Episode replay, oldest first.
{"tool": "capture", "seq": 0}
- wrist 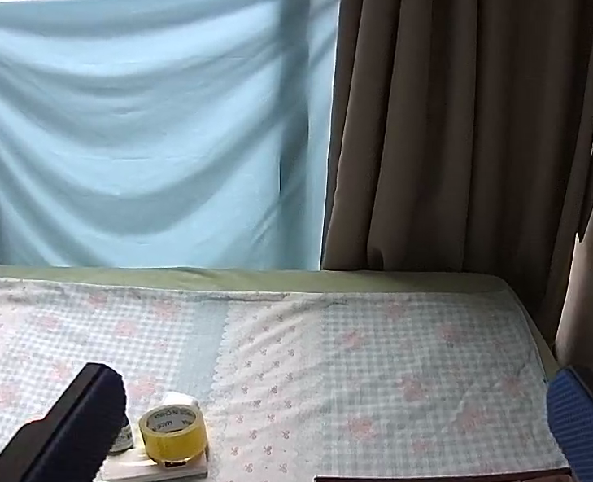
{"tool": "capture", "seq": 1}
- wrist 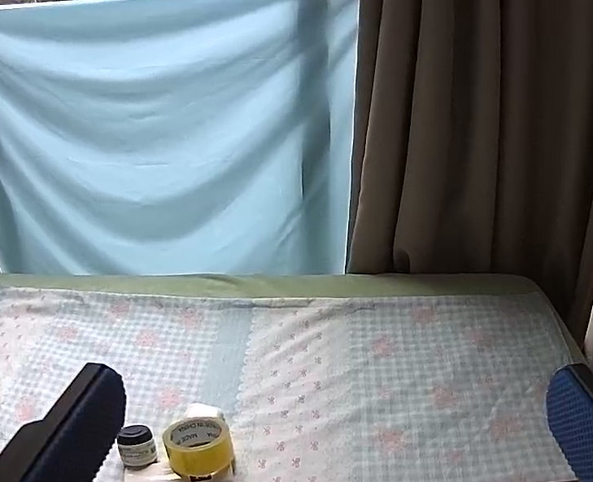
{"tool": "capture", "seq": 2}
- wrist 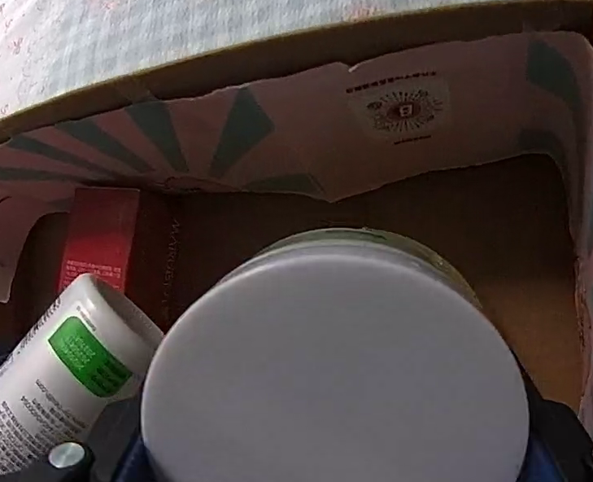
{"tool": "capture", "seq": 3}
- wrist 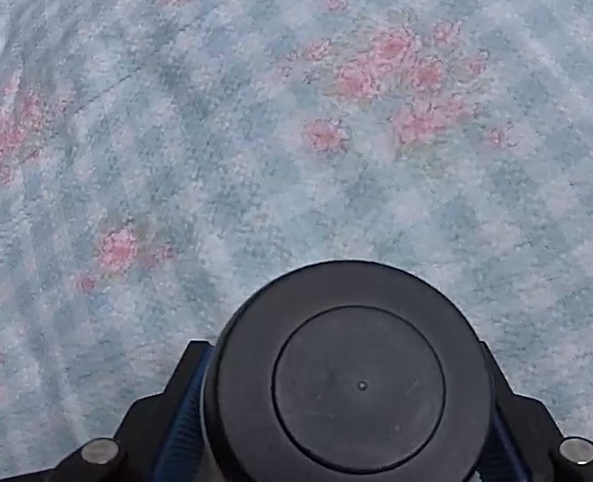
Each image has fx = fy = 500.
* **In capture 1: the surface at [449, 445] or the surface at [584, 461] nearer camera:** The surface at [584, 461]
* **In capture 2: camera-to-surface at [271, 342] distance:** 0.076 m
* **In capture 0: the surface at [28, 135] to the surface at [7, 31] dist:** 0.290 m
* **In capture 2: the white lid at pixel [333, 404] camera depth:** 0.075 m
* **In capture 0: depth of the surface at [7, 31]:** 1.057 m
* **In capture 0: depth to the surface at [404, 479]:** 0.511 m
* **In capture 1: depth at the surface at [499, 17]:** 0.806 m
